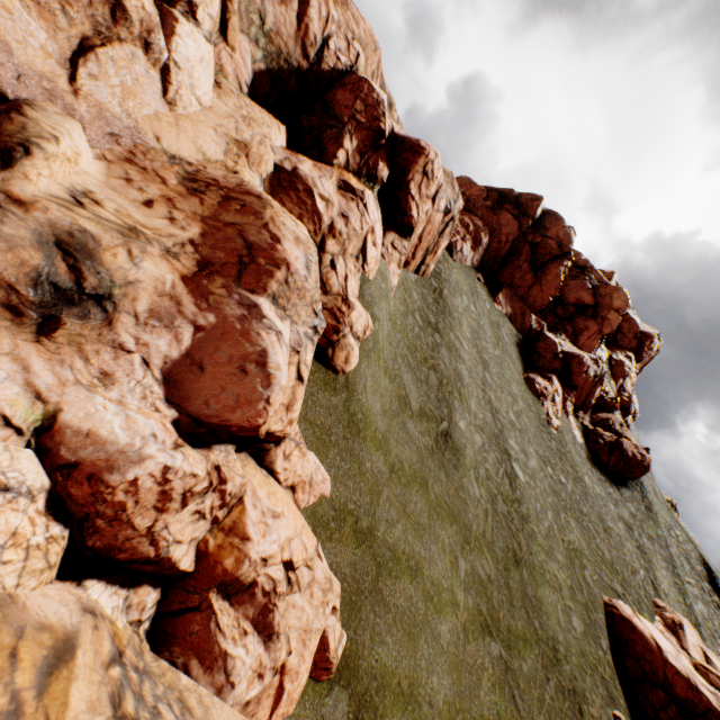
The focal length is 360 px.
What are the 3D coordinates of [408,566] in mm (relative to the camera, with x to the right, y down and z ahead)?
(1816, 7661, 13359)

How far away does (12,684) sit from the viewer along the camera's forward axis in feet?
12.1

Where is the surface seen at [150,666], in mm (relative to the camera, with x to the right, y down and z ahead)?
(-3563, 5206, 6113)

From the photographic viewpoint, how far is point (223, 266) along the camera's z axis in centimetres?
768

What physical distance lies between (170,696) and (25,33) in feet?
38.2

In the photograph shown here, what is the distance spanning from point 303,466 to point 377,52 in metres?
22.5

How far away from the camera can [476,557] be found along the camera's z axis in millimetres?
17594

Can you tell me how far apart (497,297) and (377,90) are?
25349mm

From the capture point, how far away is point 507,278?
39.8m

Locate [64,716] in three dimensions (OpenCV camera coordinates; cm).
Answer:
(-317, 382, 387)

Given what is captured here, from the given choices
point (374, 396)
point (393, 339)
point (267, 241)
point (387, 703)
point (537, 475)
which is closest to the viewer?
point (267, 241)

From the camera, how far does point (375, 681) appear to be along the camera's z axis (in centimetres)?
1041

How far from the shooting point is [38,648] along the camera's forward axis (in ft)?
13.6

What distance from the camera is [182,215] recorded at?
7816mm

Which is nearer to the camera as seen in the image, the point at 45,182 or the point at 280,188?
the point at 45,182

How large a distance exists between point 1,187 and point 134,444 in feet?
14.3

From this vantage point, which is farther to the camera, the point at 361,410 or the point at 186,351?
the point at 361,410

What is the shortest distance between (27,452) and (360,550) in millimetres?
9769

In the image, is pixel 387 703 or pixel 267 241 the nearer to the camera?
pixel 267 241

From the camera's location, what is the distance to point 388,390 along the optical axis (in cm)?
1645

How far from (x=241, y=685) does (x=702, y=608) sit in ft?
205

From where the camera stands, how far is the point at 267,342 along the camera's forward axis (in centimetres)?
730

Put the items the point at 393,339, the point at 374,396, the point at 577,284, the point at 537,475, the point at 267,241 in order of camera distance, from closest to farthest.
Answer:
the point at 267,241, the point at 374,396, the point at 393,339, the point at 537,475, the point at 577,284
